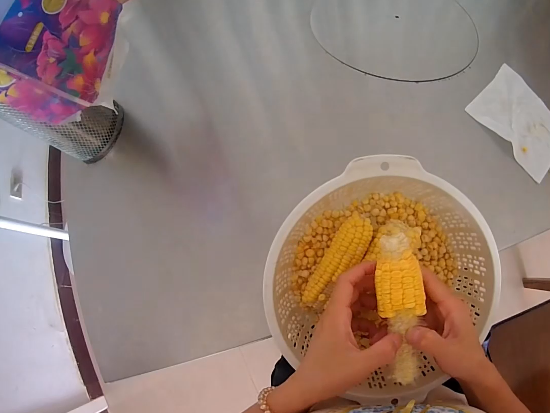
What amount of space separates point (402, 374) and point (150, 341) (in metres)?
0.352

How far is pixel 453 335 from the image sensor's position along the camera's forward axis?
0.225 metres

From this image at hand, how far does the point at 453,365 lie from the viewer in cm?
21.1

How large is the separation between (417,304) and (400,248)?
5.1cm

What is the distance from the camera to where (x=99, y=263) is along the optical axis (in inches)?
17.98

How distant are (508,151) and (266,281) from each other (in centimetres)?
37.8

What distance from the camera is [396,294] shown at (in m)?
0.239

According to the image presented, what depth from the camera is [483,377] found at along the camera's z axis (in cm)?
21.3

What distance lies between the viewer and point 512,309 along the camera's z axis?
2.760ft

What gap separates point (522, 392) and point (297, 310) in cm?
57.7

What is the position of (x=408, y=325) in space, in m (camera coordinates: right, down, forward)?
(0.115, 0.103, 0.240)

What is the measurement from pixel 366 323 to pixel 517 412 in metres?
0.210

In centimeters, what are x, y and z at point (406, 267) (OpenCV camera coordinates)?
(10.9, 4.9, 24.1)

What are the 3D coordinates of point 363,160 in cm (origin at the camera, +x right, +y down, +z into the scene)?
(8.0, -4.4, 28.0)

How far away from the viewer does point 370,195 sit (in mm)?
354

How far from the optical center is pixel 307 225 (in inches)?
14.10

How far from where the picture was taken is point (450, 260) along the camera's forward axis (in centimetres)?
33.6
